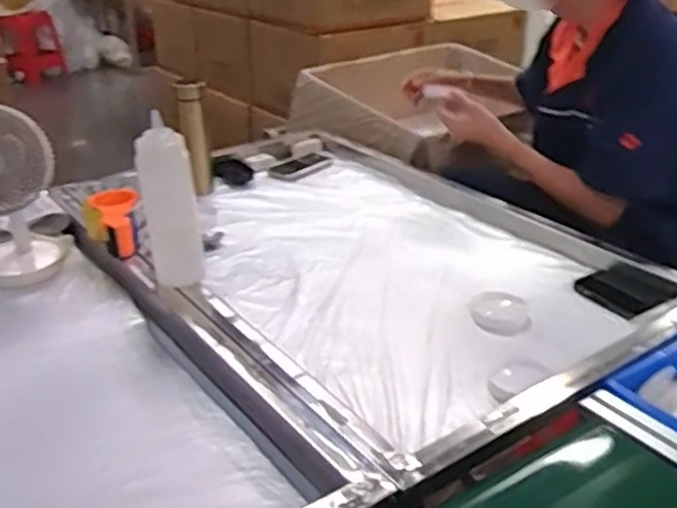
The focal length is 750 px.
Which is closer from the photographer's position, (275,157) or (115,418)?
(115,418)

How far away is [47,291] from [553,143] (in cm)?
94.6

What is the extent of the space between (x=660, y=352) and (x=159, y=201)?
679 millimetres

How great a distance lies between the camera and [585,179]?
1327 millimetres

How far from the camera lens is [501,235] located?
4.315ft

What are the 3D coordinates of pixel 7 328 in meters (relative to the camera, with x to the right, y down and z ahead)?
(-0.458, 0.103, 1.025)

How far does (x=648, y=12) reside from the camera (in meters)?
1.260

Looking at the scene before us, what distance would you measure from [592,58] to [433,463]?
2.929 ft

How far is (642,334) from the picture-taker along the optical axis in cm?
95.8

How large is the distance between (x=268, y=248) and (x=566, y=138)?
23.90 inches

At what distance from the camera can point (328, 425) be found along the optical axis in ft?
2.580

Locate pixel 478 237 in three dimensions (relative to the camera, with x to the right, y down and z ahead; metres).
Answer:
(0.242, -0.028, 1.299)

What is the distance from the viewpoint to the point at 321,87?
73.30 inches

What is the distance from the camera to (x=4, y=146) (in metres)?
1.071

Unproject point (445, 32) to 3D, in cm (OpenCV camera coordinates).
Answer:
(40.6, -83.7, 283.1)

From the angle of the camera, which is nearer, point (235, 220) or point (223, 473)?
point (223, 473)

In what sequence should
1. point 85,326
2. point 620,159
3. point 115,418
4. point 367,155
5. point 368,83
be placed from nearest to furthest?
1. point 115,418
2. point 85,326
3. point 620,159
4. point 367,155
5. point 368,83

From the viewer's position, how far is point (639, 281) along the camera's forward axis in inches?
43.71

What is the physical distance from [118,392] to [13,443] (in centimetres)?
13.0

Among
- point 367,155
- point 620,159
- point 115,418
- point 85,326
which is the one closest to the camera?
point 115,418

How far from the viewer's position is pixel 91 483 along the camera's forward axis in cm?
76.2

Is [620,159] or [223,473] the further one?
[620,159]

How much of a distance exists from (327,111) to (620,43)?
754 mm
